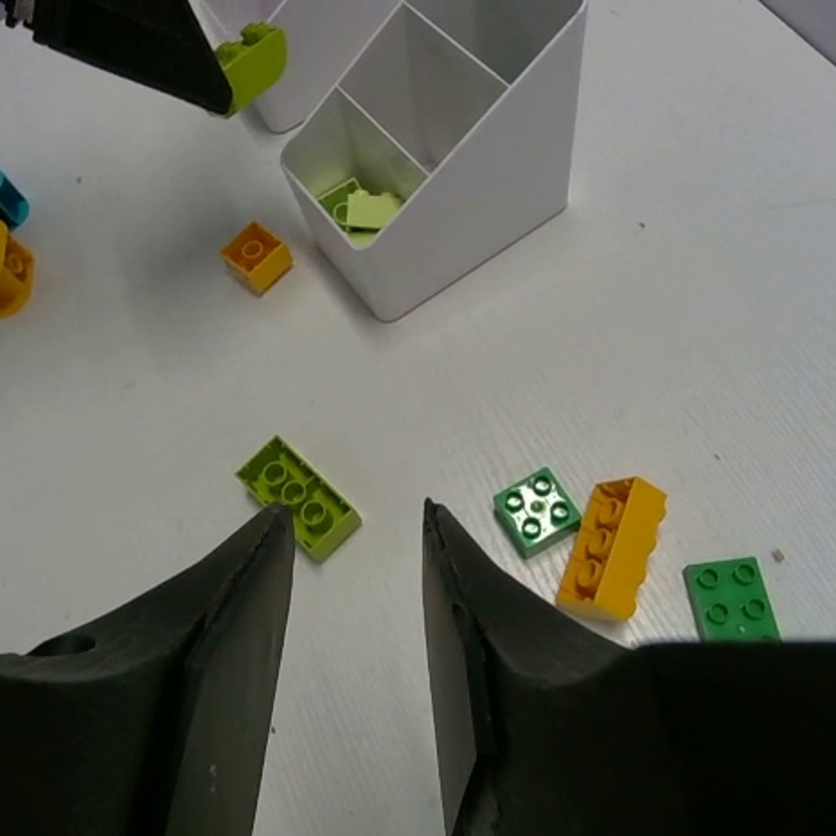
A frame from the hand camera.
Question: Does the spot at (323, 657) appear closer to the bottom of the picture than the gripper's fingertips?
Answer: yes

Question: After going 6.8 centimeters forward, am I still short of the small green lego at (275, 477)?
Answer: yes

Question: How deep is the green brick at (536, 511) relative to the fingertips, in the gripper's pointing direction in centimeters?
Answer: 11.0

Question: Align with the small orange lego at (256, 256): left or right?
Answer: left

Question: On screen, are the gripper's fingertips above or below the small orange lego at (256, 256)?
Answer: below

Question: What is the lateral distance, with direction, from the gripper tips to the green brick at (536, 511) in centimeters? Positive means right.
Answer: 7.8

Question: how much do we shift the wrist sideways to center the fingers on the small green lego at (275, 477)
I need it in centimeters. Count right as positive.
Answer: -5.5

